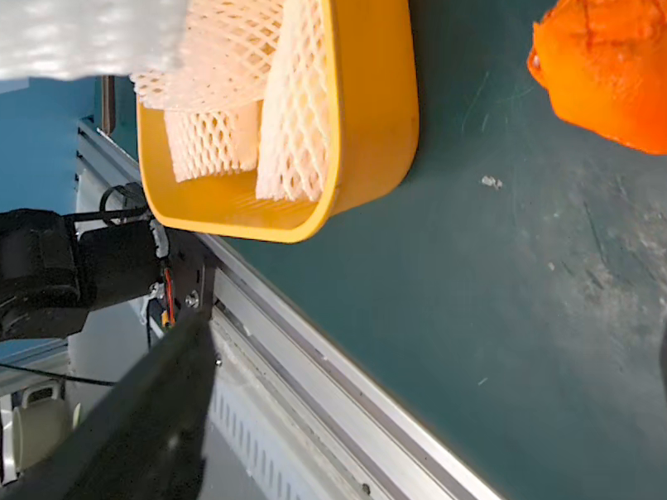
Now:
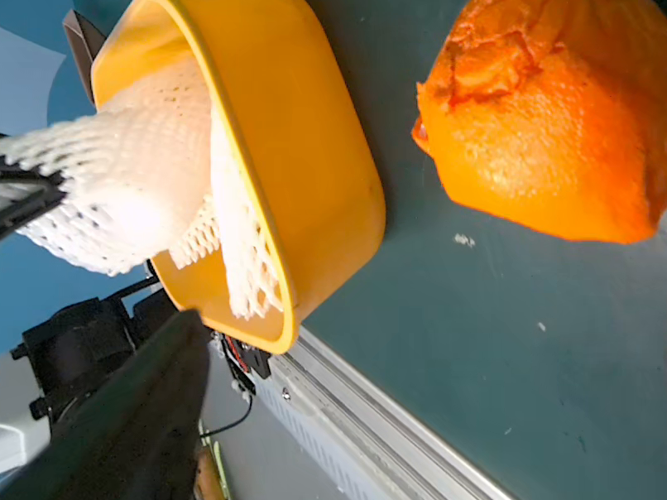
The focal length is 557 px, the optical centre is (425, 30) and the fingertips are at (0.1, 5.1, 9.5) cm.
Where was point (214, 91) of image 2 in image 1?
out of view
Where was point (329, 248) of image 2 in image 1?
[372, 157]
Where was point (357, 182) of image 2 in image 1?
[404, 110]
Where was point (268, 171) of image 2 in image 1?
[347, 68]
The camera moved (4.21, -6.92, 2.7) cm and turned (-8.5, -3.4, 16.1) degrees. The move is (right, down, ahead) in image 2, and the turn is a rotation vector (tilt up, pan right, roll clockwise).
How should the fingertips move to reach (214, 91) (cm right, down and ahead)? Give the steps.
Match in image 1: out of view, so can't triangulate
Depth ≈ 21.8 cm
Right of the camera ≈ -8.3 cm
Down from the camera ≈ 2.2 cm
Offset = (right, down, depth) - fingertips = (-8.3, 2.2, 21.8) - (0.1, 5.1, 9.5) = (-8.4, -2.9, 12.3) cm
Between the fingers? no
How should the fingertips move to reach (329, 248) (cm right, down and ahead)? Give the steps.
Match in image 1: (372, 157)
Lens distortion: small
Corrected for the turn = (372, 157) rotated by (8.5, 3.4, -16.1) degrees = (431, 78)
Disparity in y = 78 - 248 = -170 px
Pixels from centre = 78 - 30 = 48 px
Depth = (focal length · move down - pixels from centre · move ahead) / disparity = (557 · (-6.92) - 48 · 2.7) / (-170) = (-3854.44 - 129.6) / (-170) = -3984.04 / (-170) = 23.4 cm
Right of the camera ≈ -4.0 cm
Down from the camera ≈ 8.5 cm
Offset = (right, down, depth) - fingertips = (-4.0, 8.5, 23.4) - (0.1, 5.1, 9.5) = (-4.1, 3.4, 13.9) cm
Between the fingers? no
